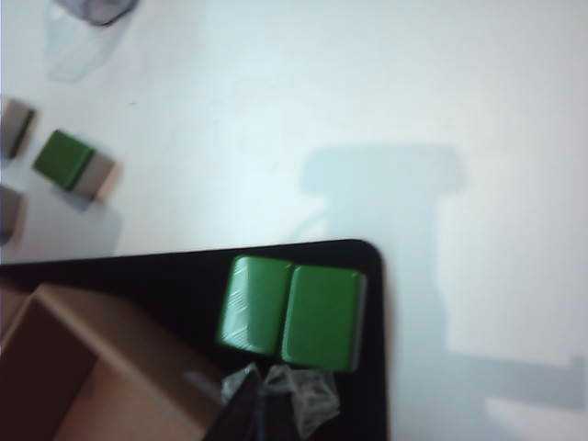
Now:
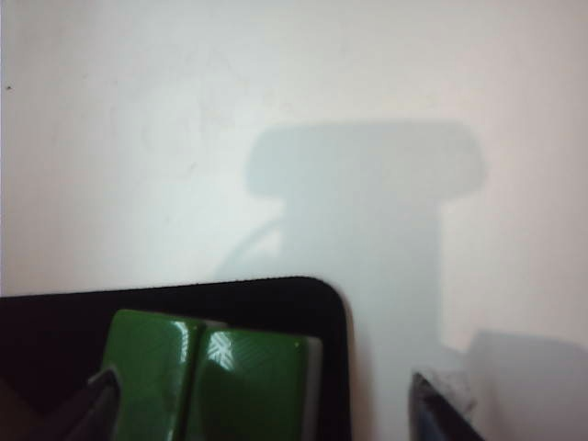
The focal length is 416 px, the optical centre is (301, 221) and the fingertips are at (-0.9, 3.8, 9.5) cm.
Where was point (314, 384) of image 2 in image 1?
[361, 303]
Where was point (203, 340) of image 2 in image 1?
[293, 273]
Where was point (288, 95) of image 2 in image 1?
[340, 119]
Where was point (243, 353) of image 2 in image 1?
[318, 280]
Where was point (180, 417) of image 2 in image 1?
[281, 318]
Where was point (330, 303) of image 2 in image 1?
[371, 255]
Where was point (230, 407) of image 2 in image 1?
[311, 312]
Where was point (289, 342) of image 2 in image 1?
[348, 274]
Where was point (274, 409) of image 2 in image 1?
[338, 312]
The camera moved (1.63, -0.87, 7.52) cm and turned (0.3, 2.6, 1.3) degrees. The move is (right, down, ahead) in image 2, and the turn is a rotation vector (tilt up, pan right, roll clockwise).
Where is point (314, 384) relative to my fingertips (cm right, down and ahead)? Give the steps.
Match in image 1: (361, 303)
Lens distortion: small
With the camera's turn undone = (361, 303) rotated by (-0.3, -2.6, -1.3) degrees = (344, 304)
Shift in y = 304 - 384 = -80 px
Pixels from centre = 304 - 221 = 83 px
Depth = (focal length * move down - pixels from centre * move ahead) / shift = (416 * (-0.87) - 83 * 7.52) / (-80) = (-361.92 - 624.16) / (-80) = -986.08 / (-80) = 12.3 cm
Right of the camera = (x - centre x) * depth / focal length = (314 - 301) * 12.3 / 416 = 0.4 cm
Down from the camera = (y - centre y) * depth / focal length = (384 - 221) * 12.3 / 416 = 4.8 cm
Offset = (right, down, depth) - fingertips = (0.4, 4.8, 12.3) - (-0.9, 3.8, 9.5) = (1.3, 1.0, 2.8) cm
Between the fingers? no
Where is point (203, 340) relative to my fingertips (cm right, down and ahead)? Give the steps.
Match in image 1: (293, 273)
Lens distortion: small
With the camera's turn undone = (293, 273) rotated by (-0.3, -2.6, -1.3) degrees = (275, 276)
Shift in x = 275 - 203 = 72 px
Pixels from centre = 275 - 301 = -26 px
Depth = (focal length * move right - pixels from centre * move ahead) / shift = (416 * 1.63 - (-26) * 7.52) / 72 = (678.08 - (-195.52)) / 72 = 873.6 / 72 = 12.1 cm
Right of the camera = (x - centre x) * depth / focal length = (203 - 301) * 12.1 / 416 = -2.9 cm
Down from the camera = (y - centre y) * depth / focal length = (340 - 221) * 12.1 / 416 = 3.5 cm
Offset = (right, down, depth) - fingertips = (-2.9, 3.5, 12.1) - (-0.9, 3.8, 9.5) = (-2.0, -0.3, 2.6) cm
Between the fingers? no
